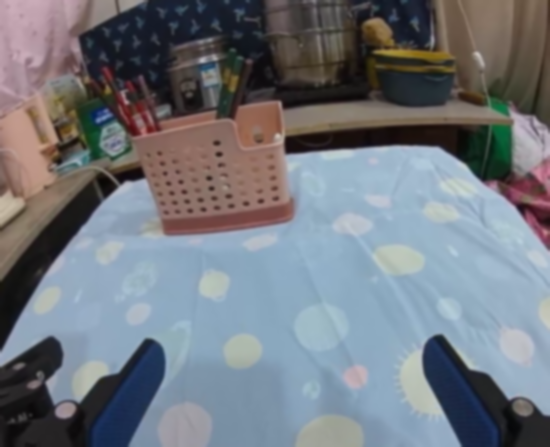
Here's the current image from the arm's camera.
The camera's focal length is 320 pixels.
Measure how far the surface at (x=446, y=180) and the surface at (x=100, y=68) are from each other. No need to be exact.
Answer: 1.40 m
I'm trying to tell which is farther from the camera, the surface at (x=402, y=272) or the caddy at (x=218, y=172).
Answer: The caddy at (x=218, y=172)
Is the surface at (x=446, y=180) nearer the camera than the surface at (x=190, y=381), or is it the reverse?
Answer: The surface at (x=190, y=381)
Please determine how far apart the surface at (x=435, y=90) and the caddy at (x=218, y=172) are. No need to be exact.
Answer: 0.65 m
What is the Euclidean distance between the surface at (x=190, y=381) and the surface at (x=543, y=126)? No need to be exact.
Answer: 1.22 m
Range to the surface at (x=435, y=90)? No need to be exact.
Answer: 0.71 m
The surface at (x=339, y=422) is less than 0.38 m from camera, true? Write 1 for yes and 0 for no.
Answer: 1
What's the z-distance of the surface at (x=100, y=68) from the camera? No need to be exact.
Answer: 1.14 m
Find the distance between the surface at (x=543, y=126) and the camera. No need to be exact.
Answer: 0.77 m
